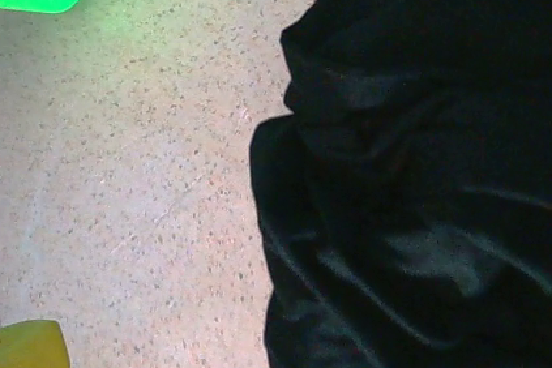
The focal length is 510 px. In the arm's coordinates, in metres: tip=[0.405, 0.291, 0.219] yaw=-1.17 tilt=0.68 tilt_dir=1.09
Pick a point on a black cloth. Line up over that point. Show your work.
Black cloth: pixel (467, 196)
Where the gripper would land: (474, 244)
Offset right in the picture ≈ -0.003 m
Offset up in the picture ≈ 0.021 m
Picture right, in the arm's axes = (cos(yaw), sin(yaw)) = (cos(-1.17), sin(-1.17)) = (0.390, -0.921)
Picture up, in the arm's axes = (-sin(yaw), cos(yaw)) = (0.921, 0.390)
Move = offset right × picture right + offset up × picture up = -0.003 × (0.390, -0.921) + 0.021 × (0.921, 0.390) = (0.018, 0.011) m
Target = tip + move = (0.405, 0.291) + (0.018, 0.011) = (0.423, 0.302) m
Distance to move = √(0.018² + 0.011²) = 0.021 m
Lined up before the move (within 0.02 m)? 0.021 ≥ 0.02, so no
